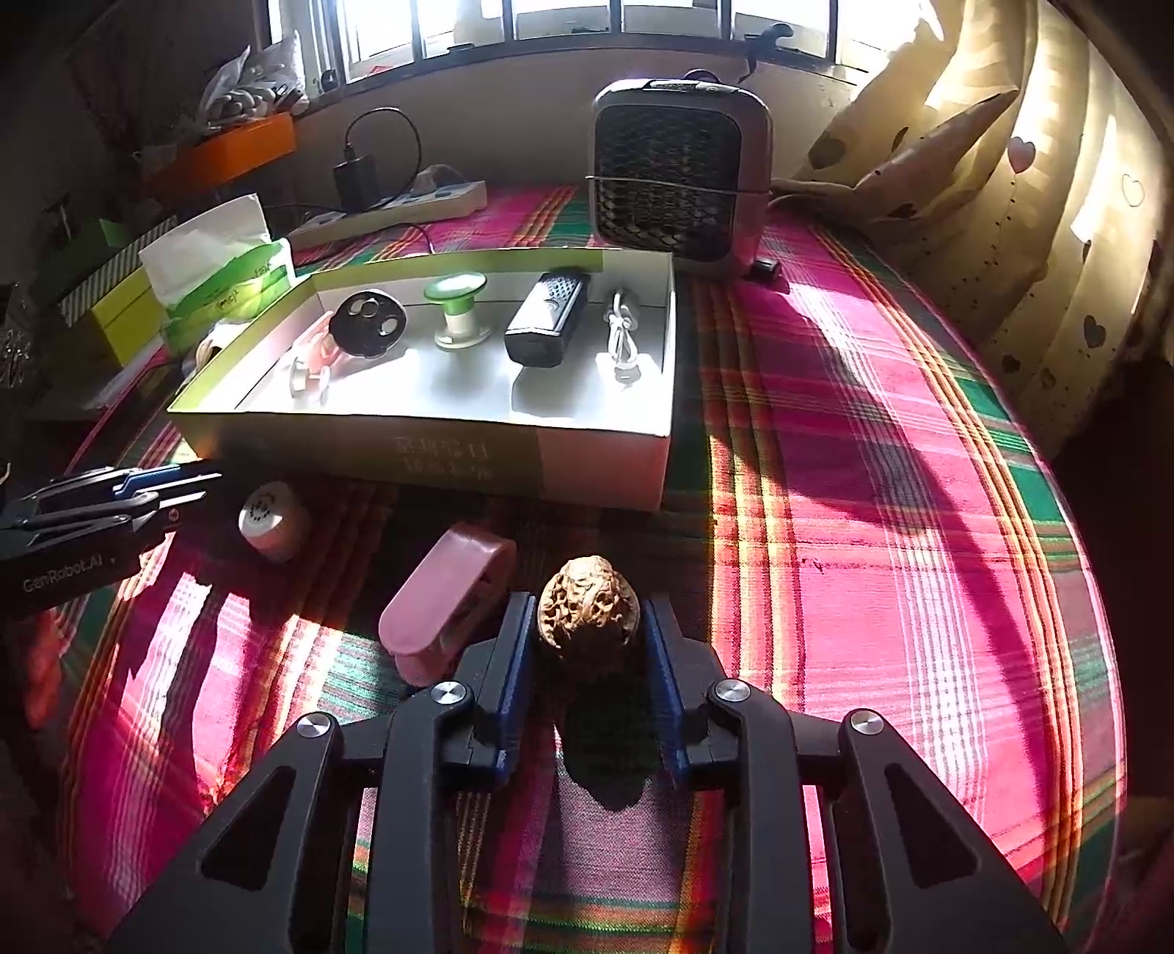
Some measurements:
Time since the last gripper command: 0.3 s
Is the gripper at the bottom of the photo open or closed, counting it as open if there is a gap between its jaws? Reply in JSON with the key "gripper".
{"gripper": "open"}
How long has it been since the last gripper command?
It has been 0.3 s since the last gripper command.
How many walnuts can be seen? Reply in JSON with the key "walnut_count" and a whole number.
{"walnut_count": 1}
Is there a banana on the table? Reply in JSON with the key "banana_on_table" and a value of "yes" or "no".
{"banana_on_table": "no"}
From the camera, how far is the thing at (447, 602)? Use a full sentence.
The thing at (447, 602) appears at a camera distance of 0.110 m.
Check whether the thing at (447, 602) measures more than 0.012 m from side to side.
Yep
